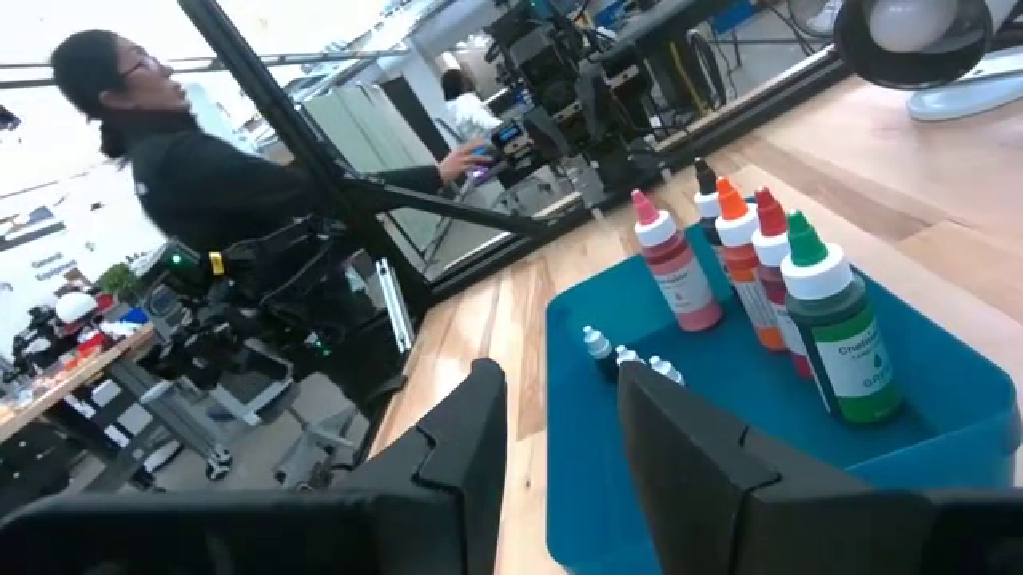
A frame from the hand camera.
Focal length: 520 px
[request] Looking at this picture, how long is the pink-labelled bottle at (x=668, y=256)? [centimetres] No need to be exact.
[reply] 12
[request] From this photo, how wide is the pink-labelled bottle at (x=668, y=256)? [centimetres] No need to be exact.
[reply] 3
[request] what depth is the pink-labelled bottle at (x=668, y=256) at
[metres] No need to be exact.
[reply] 0.38
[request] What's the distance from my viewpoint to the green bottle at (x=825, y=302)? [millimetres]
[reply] 234
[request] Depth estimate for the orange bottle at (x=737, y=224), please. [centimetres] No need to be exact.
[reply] 31
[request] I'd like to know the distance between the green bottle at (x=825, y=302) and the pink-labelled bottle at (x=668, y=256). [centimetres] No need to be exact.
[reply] 15
